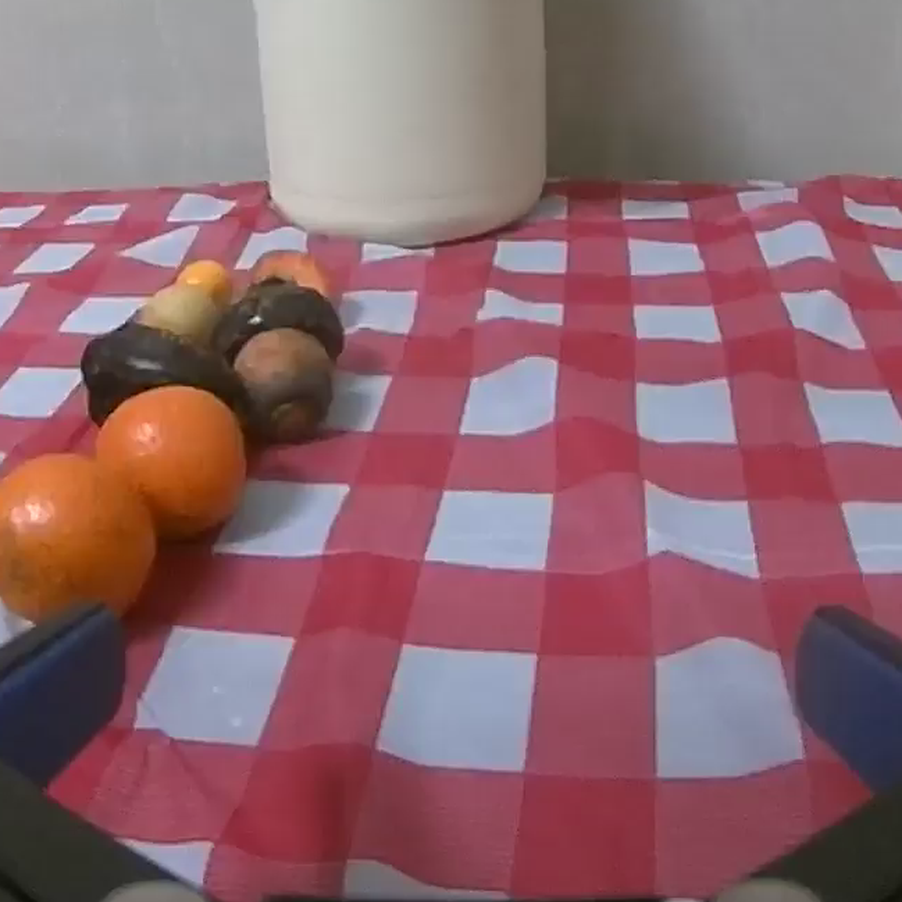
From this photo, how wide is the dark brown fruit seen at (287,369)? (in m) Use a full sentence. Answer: Edge to edge, the dark brown fruit seen at (287,369) spans 0.025 m.
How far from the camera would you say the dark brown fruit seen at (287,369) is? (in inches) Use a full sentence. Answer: From the lens, the dark brown fruit seen at (287,369) is about 11.8 in away.
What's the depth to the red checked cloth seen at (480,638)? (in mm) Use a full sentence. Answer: In camera coordinates, the red checked cloth seen at (480,638) has a depth of 230 mm.
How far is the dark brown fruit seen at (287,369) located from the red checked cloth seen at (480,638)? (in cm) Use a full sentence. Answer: Going straight from the dark brown fruit seen at (287,369) to the red checked cloth seen at (480,638) covers 10.7 cm.
